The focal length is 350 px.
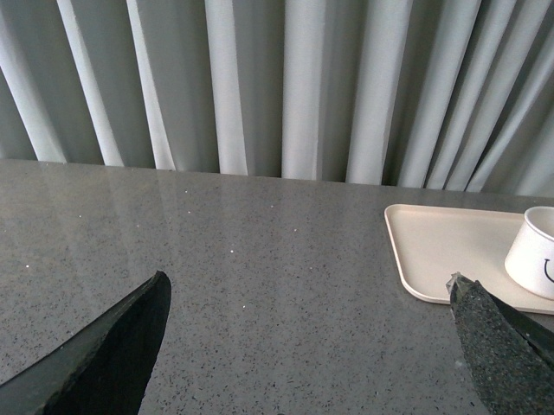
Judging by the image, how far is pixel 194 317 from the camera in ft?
1.285

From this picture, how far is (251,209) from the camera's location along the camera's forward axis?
1.959 feet

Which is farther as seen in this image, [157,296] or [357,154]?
[357,154]

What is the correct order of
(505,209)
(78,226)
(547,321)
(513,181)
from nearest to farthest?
(547,321) < (78,226) < (505,209) < (513,181)

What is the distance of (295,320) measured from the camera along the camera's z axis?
1.283 feet

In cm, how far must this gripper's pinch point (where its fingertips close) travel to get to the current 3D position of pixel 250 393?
26.3

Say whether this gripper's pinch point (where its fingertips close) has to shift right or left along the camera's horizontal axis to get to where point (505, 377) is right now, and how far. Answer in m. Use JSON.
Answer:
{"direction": "right", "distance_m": 0.043}

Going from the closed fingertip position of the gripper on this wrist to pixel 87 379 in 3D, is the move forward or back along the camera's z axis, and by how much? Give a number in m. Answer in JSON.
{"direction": "back", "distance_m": 0.038}

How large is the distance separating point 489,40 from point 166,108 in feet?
1.764

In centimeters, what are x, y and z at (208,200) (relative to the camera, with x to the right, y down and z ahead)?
(-12.3, -2.3, 62.4)

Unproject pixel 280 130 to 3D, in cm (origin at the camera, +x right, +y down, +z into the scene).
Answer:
(0.9, -16.4, 68.5)

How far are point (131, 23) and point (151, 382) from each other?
0.528 m

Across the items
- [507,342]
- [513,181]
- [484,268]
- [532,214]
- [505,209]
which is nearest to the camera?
[507,342]

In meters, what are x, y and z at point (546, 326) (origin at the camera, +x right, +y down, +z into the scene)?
(0.307, 0.129, 0.389)

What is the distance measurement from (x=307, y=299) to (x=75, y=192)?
0.492 metres

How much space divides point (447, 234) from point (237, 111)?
0.413 metres

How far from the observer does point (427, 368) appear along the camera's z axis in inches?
13.51

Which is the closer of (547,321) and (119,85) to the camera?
(547,321)

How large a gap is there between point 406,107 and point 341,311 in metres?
0.413

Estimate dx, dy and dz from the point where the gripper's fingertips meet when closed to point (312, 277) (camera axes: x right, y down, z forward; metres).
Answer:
(0.039, 0.064, 0.350)

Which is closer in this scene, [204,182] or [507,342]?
[507,342]

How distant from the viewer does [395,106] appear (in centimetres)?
61.9

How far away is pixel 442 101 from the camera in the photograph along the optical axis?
1.879ft

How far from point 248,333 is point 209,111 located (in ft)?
1.518

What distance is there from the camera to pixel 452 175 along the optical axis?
664 millimetres

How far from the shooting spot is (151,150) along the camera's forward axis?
0.737 meters

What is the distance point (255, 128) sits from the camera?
66.6cm
